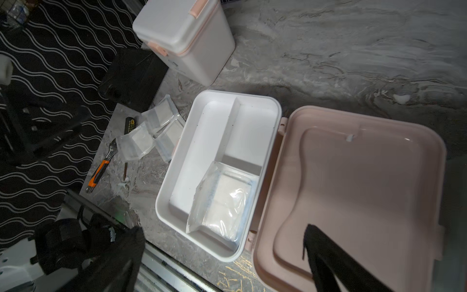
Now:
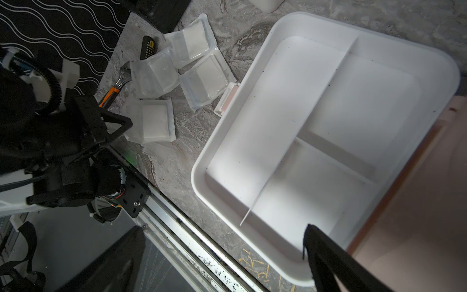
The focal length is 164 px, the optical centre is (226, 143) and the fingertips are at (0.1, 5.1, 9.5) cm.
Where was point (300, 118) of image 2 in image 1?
[216, 148]
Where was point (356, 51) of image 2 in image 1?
[242, 103]
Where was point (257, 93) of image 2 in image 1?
[196, 139]
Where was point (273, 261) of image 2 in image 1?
[219, 255]
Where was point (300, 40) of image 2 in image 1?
[215, 102]
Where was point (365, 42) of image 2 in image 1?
[240, 99]
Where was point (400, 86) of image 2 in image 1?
[266, 117]
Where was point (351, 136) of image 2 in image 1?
[248, 151]
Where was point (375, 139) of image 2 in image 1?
[260, 149]
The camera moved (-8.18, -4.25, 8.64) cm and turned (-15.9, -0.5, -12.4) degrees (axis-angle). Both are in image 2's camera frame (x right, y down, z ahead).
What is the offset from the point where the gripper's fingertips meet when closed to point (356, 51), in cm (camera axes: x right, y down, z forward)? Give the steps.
In image 1: (242, 103)
Lens distortion: small
Corrected for the turn = (242, 103) rotated by (15.9, 0.5, 12.4) degrees = (260, 55)
Shift in x = 260 - 356 = -96 px
Pixels from centre = 260 - 226 = 34 px
Depth = (focal length × move right - pixels from centre × move ahead) / shift = (164 × (-8.18) - 34 × 8.64) / (-96) = (-1341.52 - 293.76) / (-96) = -1635.28 / (-96) = 17.0 cm
Right of the camera ≈ 13.7 cm
Down from the camera ≈ -8.9 cm
From the fingertips = (right, down, depth) - fingertips = (13.7, -8.9, 17.0) - (0.1, 5.1, 9.5) = (13.6, -14.0, 7.5) cm
Between the fingers? no
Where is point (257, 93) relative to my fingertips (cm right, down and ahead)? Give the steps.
In image 1: (196, 139)
Lens distortion: small
Corrected for the turn = (196, 139) rotated by (15.9, 0.5, 12.4) degrees = (203, 86)
Shift in x = 203 - 257 = -54 px
Pixels from centre = 203 - 226 = -23 px
Depth = (focal length × move right - pixels from centre × move ahead) / shift = (164 × (-8.18) - (-23) × 8.64) / (-54) = (-1341.52 - (-198.72)) / (-54) = -1142.8 / (-54) = 21.2 cm
Right of the camera ≈ 4.1 cm
Down from the camera ≈ -6.0 cm
From the fingertips = (right, down, depth) - fingertips = (4.1, -6.0, 21.2) - (0.1, 5.1, 9.5) = (4.0, -11.1, 11.7) cm
Between the fingers? no
